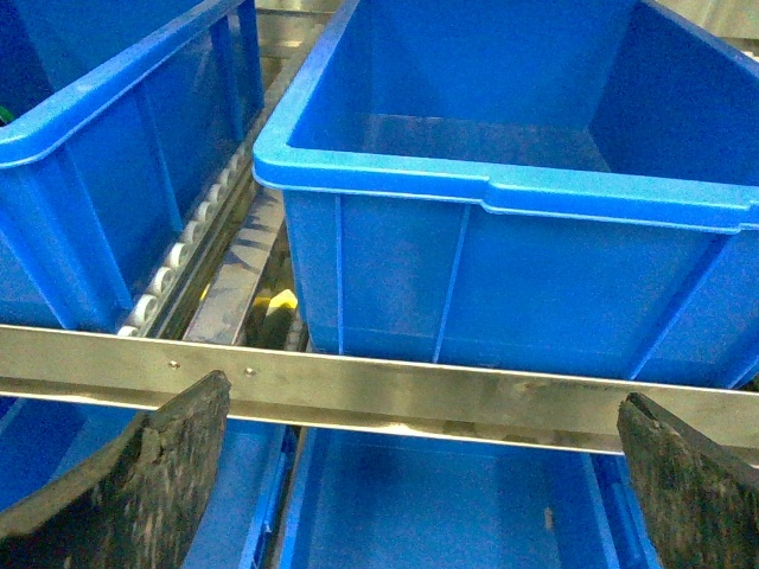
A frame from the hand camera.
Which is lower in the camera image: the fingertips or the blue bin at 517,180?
The fingertips
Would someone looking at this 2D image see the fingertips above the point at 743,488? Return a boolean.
True
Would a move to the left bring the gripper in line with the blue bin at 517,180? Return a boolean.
False
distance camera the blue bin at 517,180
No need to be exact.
Approximately 0.21 metres
